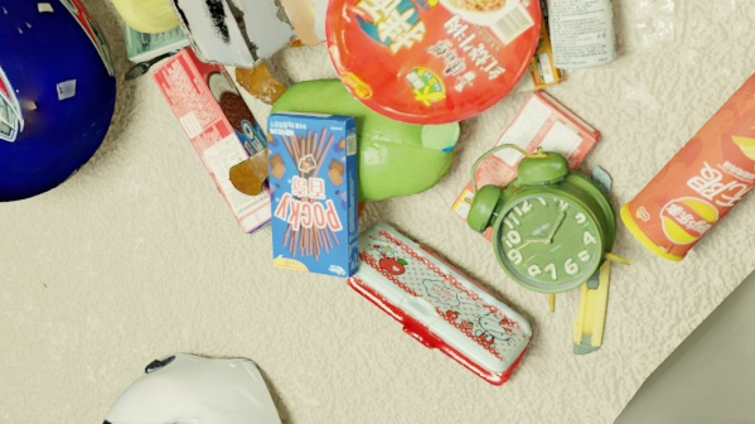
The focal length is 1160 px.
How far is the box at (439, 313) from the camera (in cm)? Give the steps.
Opposite edges: (359, 247), (519, 364)
Real size across the view ≈ 19.9 cm
Apparent size = sqrt((519 - 359)^2 + (364 - 247)^2) = 198 px
Depth = focal length * real size / apparent size = 1160 * 19.9 / 198 = 116.6 cm
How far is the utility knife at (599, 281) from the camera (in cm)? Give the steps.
Opposite edges: (605, 169), (586, 354)
Real size across the view ≈ 17.9 cm
Apparent size = sqrt((605 - 586)^2 + (354 - 169)^2) = 186 px
Depth = focal length * real size / apparent size = 1160 * 17.9 / 186 = 111.6 cm
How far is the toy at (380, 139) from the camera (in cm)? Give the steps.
Opposite edges: (232, 167), (440, 178)
Real size across the view ≈ 21.0 cm
Apparent size = sqrt((440 - 232)^2 + (178 - 167)^2) = 208 px
Depth = focal length * real size / apparent size = 1160 * 21.0 / 208 = 117.1 cm
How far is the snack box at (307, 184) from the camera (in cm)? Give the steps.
Opposite edges: (312, 113), (315, 274)
Real size across the view ≈ 15.5 cm
Apparent size = sqrt((315 - 312)^2 + (274 - 113)^2) = 161 px
Depth = focal length * real size / apparent size = 1160 * 15.5 / 161 = 111.7 cm
